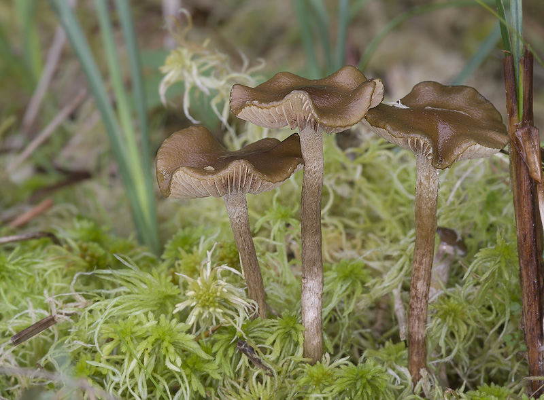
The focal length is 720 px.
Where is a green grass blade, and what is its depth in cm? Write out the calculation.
Location: (479, 56)
Opposite edges: (456, 84), (500, 28)
Size in pixels = √((500 - 456)² + (84 - 28)²) = 71 px
Actual size ≈ 1.8 cm
Distance from the camera = focal length · actual size / size in pixels = 720 · 1.8 / 71 = 18.3 cm
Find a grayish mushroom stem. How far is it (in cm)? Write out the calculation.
Location: (312, 242)
Opposite edges: (308, 123), (312, 362)
Size in pixels = √((312 - 308)² + (362 - 123)²) = 239 px
Actual size ≈ 4.6 cm
Distance from the camera = focal length · actual size / size in pixels = 720 · 4.6 / 239 = 13.9 cm
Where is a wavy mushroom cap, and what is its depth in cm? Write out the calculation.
Location: (308, 100)
Opposite edges: (230, 106), (383, 95)
Size in pixels = √((383 - 230)² + (106 - 95)²) = 153 px
Actual size ≈ 2.7 cm
Distance from the camera = focal length · actual size / size in pixels = 720 · 2.7 / 153 = 12.7 cm
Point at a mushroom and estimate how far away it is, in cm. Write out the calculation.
Location: (434, 151)
Opposite edges: (412, 379), (445, 87)
Size in pixels = √((445 - 412)² + (379 - 87)²) = 294 px
Actual size ≈ 5.5 cm
Distance from the camera = focal length · actual size / size in pixels = 720 · 5.5 / 294 = 13.5 cm
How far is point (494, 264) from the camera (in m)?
0.151
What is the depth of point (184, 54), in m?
0.180
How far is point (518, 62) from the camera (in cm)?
13.3
